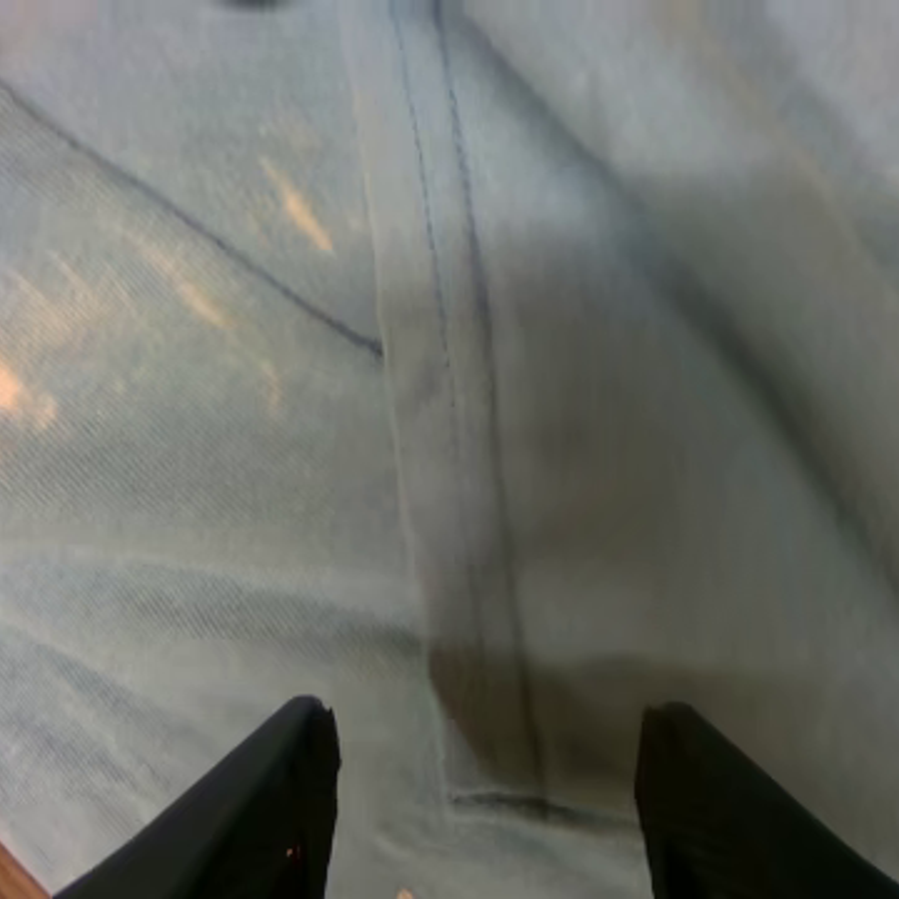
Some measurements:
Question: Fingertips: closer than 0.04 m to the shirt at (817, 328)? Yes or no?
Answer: no

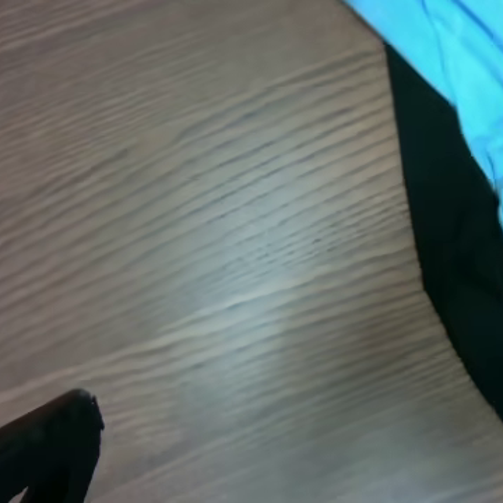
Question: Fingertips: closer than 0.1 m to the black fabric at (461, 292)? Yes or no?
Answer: no

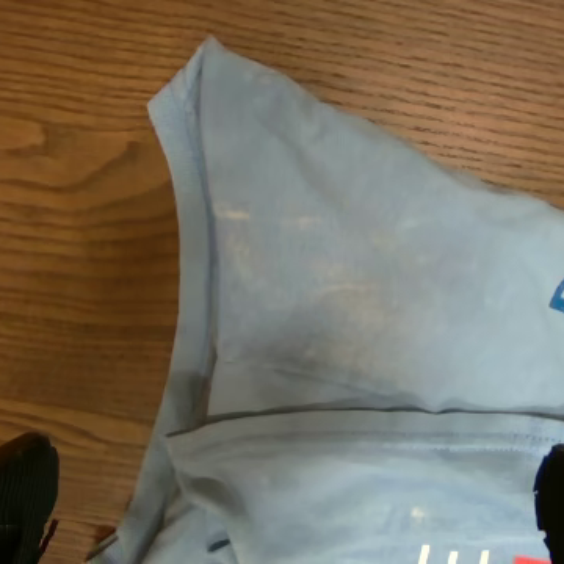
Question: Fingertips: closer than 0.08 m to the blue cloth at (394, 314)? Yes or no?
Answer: no

